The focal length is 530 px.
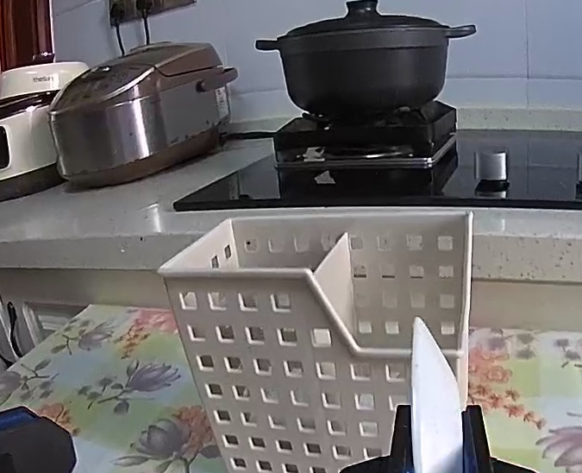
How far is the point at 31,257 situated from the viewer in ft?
2.078

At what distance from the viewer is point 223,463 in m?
0.331

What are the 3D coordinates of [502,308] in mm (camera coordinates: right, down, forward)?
(176, 60, 419)

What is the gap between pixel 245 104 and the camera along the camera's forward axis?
1114mm

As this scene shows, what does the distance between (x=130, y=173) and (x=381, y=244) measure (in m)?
0.627

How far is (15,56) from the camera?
49.87 inches

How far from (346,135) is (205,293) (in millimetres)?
448

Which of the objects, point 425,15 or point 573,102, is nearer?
point 573,102

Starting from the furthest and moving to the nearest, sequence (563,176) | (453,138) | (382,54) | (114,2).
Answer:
1. (114,2)
2. (453,138)
3. (382,54)
4. (563,176)

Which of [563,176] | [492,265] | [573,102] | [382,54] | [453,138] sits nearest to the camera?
[492,265]

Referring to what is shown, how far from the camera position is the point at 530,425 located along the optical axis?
307 mm

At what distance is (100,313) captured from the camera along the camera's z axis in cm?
60.9

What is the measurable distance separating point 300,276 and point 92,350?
374 mm

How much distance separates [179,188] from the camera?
2.388ft

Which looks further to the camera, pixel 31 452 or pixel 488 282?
pixel 488 282

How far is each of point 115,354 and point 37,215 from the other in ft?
1.211

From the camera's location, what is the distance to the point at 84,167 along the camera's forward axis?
0.829m

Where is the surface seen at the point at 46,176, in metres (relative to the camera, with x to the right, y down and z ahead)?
(-0.492, -0.125, 0.974)

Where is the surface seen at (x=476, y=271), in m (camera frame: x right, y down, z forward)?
(0.145, 0.027, 0.401)

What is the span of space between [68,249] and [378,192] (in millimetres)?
363

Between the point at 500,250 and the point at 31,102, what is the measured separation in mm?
922

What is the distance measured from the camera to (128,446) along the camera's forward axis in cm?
36.2

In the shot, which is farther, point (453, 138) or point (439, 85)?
point (453, 138)
